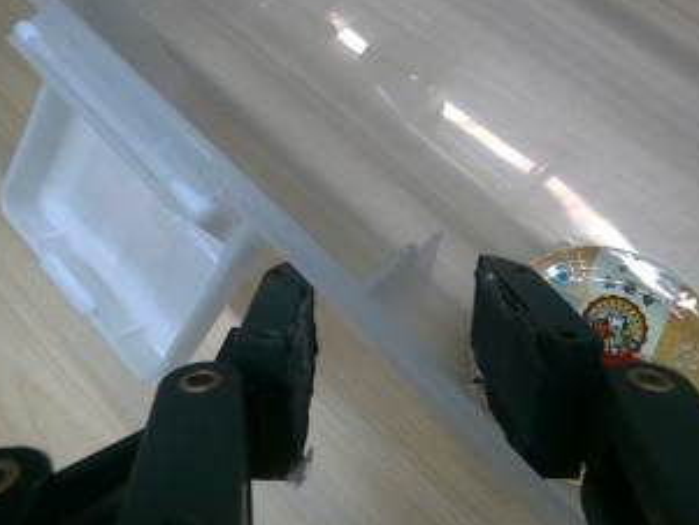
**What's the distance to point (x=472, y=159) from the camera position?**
19.1 cm

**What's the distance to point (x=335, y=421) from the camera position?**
17.2 cm

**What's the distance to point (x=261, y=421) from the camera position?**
7.4 cm

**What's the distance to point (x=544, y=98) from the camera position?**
19.5 cm

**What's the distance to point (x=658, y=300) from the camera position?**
14.3 cm

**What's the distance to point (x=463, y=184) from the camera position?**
18.9 cm

